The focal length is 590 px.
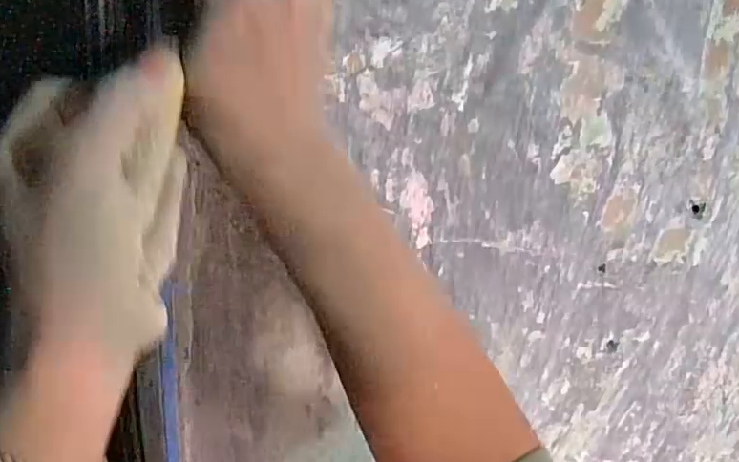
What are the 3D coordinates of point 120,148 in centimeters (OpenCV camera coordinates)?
(-8.1, -3.0, 18.2)

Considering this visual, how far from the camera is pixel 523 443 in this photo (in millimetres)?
261

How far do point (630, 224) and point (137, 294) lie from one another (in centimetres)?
27.3

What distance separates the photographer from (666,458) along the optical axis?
1.325 ft

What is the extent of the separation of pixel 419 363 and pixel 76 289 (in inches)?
5.75

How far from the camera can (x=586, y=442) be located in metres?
0.407

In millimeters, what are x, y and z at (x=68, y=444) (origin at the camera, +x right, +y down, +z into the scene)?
(-102, 71, 173)

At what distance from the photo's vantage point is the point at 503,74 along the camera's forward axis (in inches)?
11.71

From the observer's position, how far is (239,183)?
0.781ft

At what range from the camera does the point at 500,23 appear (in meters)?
0.285

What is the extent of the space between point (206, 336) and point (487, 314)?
192 mm

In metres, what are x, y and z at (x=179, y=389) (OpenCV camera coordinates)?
(-0.143, 0.118, 0.416)

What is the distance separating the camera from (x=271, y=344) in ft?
1.299

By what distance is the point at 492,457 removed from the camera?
0.829ft

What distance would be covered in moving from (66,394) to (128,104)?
101mm

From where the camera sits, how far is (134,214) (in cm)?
18.7
